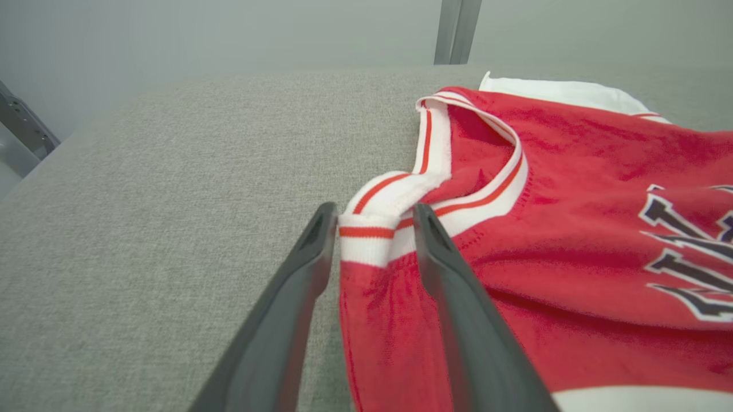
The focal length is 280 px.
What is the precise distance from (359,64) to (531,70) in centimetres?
38.8

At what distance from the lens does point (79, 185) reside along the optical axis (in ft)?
0.64

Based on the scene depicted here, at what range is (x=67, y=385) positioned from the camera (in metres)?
0.11

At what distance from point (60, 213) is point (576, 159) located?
33.9 centimetres

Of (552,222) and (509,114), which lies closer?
(552,222)

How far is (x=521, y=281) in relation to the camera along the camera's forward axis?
0.12 metres

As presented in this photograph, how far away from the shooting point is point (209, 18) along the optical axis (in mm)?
515

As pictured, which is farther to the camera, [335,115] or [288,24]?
[288,24]

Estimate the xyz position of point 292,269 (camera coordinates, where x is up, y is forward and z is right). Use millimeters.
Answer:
(-20, 74, -20)

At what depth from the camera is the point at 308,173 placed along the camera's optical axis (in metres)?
0.18

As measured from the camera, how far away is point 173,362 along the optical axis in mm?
113

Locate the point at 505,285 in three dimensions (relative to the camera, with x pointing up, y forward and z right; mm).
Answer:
(-38, 116, 58)

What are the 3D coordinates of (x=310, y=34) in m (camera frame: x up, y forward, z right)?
(0.321, 0.546, -0.110)

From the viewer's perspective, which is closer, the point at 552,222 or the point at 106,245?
the point at 552,222

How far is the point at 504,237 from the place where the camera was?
122 millimetres

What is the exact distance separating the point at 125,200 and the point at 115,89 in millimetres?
633

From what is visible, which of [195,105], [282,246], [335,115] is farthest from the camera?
[195,105]

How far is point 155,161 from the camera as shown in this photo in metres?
0.20

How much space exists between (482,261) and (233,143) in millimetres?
189

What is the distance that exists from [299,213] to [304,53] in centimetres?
51.9

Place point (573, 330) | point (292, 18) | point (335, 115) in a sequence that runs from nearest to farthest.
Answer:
point (573, 330)
point (335, 115)
point (292, 18)

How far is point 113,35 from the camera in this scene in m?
0.52

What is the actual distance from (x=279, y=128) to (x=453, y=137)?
0.13 m
